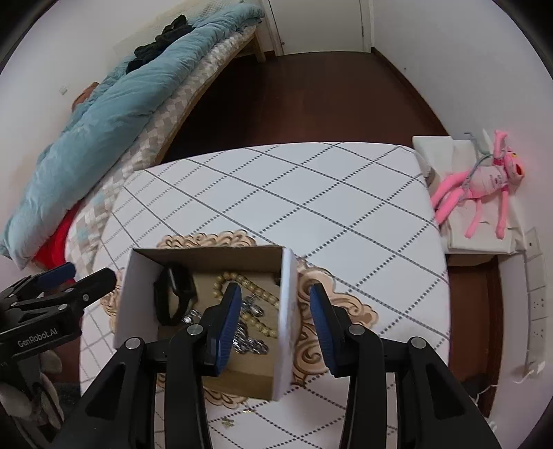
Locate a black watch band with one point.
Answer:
(172,293)

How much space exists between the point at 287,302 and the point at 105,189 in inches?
18.95

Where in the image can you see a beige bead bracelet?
[257, 293]

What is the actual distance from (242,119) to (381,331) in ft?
4.021

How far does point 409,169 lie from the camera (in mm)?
244

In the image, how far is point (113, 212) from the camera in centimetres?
34.7

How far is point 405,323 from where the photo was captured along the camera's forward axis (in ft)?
0.571

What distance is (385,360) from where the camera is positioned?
0.063 m

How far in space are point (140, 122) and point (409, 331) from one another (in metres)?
0.670

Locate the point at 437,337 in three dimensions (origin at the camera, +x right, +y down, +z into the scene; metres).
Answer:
(0.172, 0.108, 0.156)

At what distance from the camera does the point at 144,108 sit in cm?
40.3

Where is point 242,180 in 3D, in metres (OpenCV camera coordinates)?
(-0.046, -0.077, 0.294)

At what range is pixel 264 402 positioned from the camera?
17.1 cm

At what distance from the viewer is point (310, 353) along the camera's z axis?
0.186 m

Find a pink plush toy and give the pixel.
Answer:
(484,183)

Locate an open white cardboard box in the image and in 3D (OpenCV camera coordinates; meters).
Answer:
[136,297], at (-0.157, 0.071, 0.198)

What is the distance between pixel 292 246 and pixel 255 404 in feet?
0.596

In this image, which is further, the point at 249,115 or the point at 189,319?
the point at 249,115

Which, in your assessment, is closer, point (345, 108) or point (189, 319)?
point (189, 319)

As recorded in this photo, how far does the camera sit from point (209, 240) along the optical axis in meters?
0.264
